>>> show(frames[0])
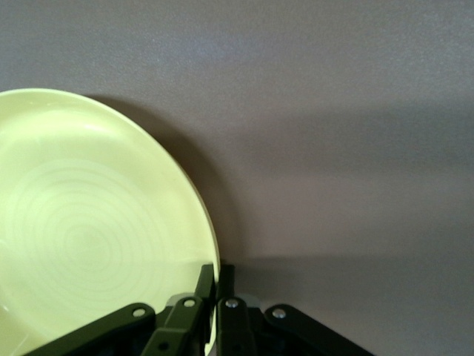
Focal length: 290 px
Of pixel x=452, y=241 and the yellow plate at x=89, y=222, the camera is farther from the yellow plate at x=89, y=222.
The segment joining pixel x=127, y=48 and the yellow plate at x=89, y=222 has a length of 4 inches.
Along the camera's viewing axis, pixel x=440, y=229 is 5 inches out.
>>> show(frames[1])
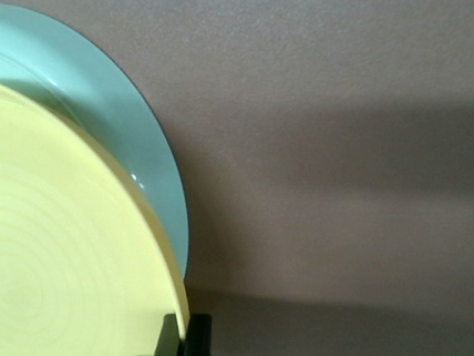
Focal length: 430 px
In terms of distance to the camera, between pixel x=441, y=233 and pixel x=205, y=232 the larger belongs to pixel x=205, y=232.
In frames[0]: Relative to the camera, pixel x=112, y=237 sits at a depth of 7 inches.
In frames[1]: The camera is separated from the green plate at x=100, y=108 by 6 inches.
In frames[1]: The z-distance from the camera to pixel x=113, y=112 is 6 inches.
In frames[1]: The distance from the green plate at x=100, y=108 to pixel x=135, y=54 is 1 inch.
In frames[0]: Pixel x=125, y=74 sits 6 inches from the camera.
